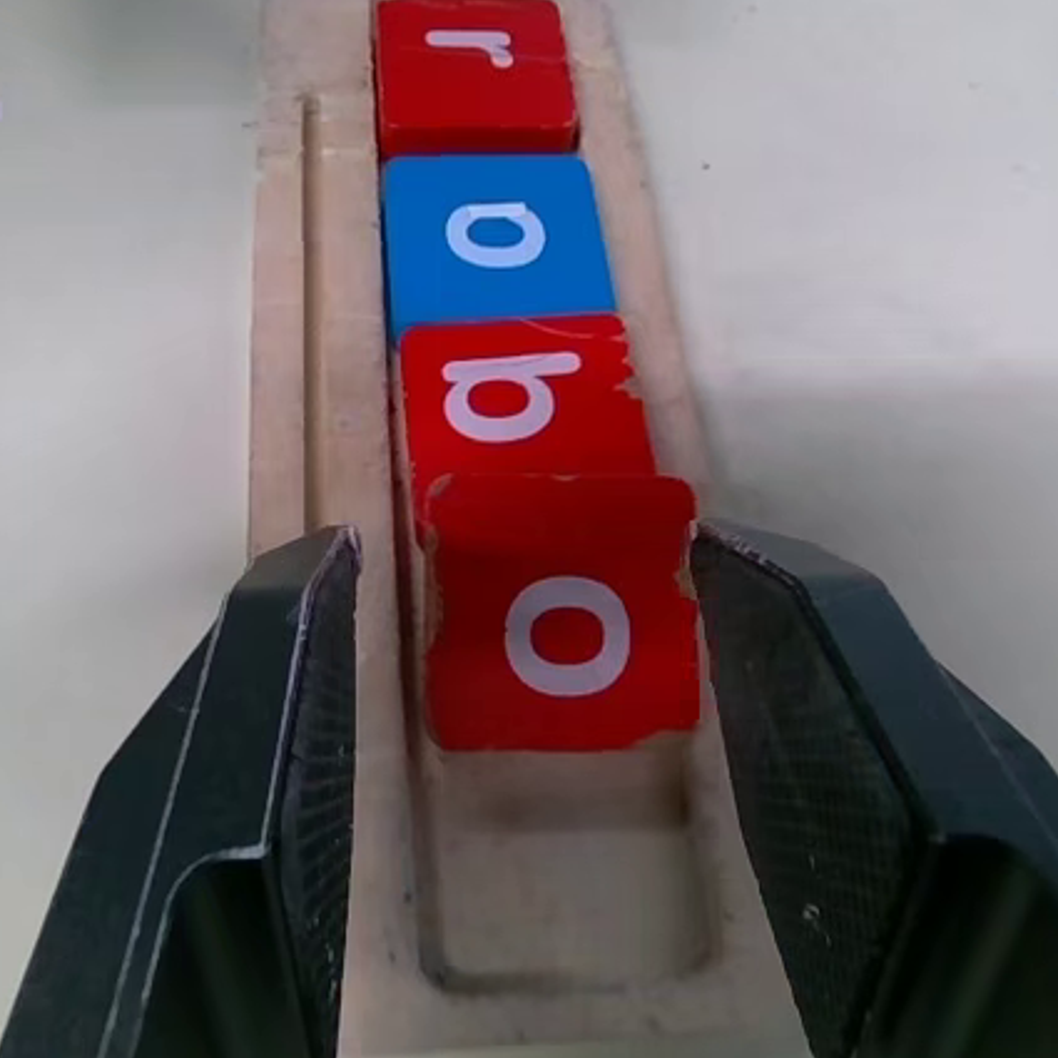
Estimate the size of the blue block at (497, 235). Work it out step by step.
Physical size ≈ 3.1 cm
Endpoints: (384, 251), (599, 221)
Size in the image = √((599 − 384)² + (251 − 221)²) = 217 px
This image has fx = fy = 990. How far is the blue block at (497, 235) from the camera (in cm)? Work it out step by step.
Distance from the camera = focal length × physical size / size in the image = 990 × 3.1 / 217 = 14.1 cm
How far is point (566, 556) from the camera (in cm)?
10.6
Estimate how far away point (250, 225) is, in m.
0.151
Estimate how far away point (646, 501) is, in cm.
10.6
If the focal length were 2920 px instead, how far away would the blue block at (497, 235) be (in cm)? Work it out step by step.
Distance from the camera = focal length × physical size / size in the image = 2920 × 3.1 / 217 = 41.7 cm
